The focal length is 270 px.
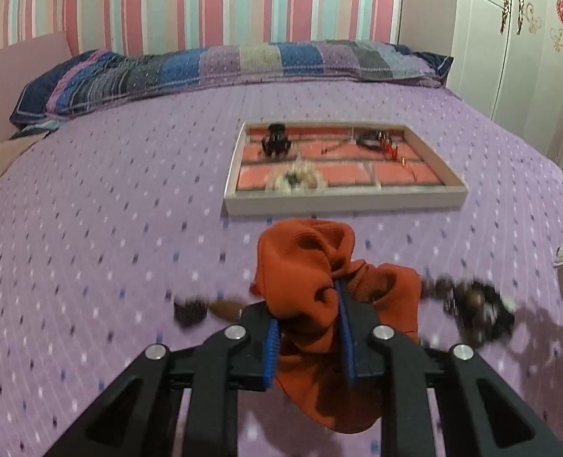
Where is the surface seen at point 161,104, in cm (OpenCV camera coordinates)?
(-41.8, -41.0, 76.5)

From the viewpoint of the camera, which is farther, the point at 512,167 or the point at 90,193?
the point at 512,167

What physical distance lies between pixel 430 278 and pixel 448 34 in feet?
4.255

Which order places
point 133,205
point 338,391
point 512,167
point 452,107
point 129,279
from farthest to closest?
point 452,107 → point 512,167 → point 133,205 → point 129,279 → point 338,391

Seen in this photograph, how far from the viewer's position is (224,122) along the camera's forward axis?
0.567 metres

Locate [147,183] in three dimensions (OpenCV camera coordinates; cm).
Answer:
(-21.7, -6.9, 38.6)

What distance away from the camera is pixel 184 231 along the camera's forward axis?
0.998 feet

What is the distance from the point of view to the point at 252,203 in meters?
0.306

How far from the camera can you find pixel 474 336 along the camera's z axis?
6.40 inches

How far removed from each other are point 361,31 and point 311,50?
72.7 cm

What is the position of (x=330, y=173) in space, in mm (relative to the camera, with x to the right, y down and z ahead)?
(74, -84, 392)

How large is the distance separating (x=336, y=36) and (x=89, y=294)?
1.732m

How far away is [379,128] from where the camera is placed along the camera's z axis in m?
0.479

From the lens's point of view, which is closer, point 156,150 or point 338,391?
point 338,391

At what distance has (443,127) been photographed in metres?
0.559

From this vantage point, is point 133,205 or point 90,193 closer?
point 133,205

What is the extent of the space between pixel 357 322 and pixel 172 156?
1.515 ft

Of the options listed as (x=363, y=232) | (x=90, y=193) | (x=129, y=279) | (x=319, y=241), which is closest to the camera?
(x=319, y=241)

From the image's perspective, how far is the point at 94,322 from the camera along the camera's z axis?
7.99 inches

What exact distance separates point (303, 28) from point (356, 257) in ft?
5.175

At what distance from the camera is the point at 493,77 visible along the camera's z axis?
90.0 cm

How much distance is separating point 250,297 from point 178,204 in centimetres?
18.0

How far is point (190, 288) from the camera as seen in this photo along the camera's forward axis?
0.244 m
